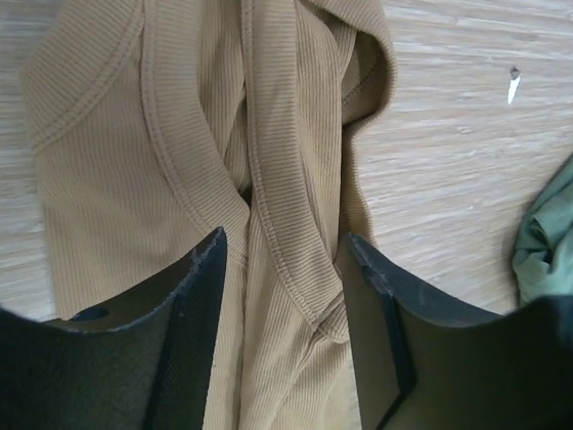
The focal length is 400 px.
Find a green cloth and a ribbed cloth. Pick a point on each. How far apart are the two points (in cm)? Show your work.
Green cloth: at (568, 245), depth ≈ 30.3 cm
Ribbed cloth: at (207, 76), depth ≈ 16.7 cm
Gap across the image ≈ 26.1 cm
Depth gap = 30.3 - 16.7 = 13.6 cm
Total distance = sqrt(gap across the image^2 + depth gap^2) = sqrt(26.1^2 + 13.6^2) = 29.4 cm
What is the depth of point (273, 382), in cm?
20.4
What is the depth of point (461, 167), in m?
0.273
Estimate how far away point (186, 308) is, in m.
0.086
